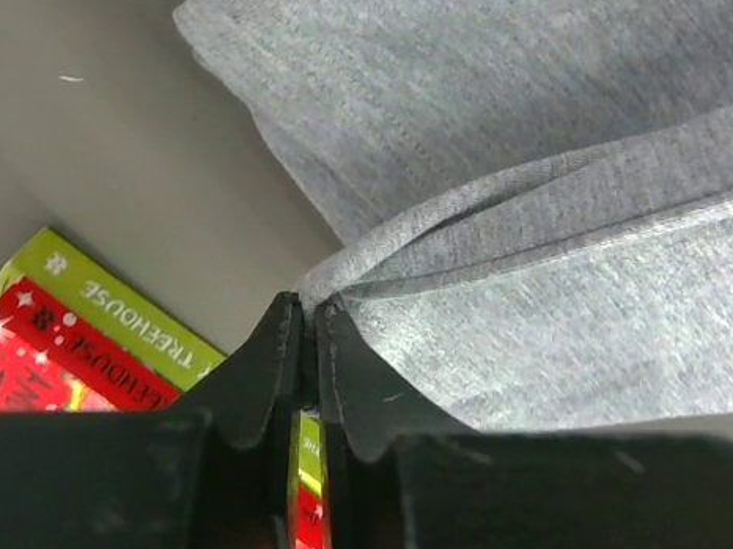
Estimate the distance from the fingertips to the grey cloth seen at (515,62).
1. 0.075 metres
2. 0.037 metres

1.

